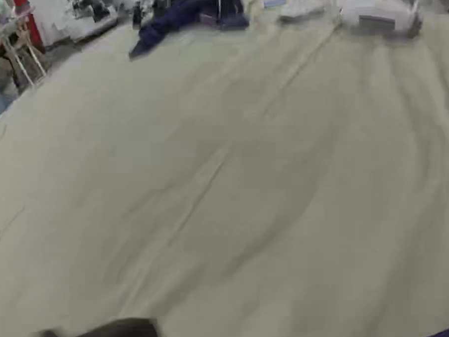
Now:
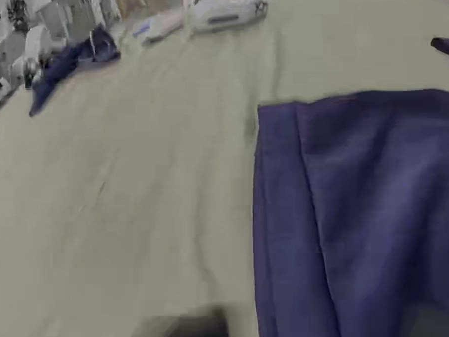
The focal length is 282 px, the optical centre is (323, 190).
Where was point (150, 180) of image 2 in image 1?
[276, 199]
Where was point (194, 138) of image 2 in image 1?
[342, 162]
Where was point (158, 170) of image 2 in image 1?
[289, 189]
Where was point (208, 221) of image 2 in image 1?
[349, 287]
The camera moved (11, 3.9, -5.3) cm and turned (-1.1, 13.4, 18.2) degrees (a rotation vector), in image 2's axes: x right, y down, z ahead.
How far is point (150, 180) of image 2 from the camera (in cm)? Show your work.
Match in image 1: (276, 199)
Lens distortion: too large to triangulate
Depth by eye ≈ 30.2 cm
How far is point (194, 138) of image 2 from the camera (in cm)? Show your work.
Match in image 1: (342, 162)
Lens distortion: too large to triangulate
Depth by eye ≈ 34.0 cm
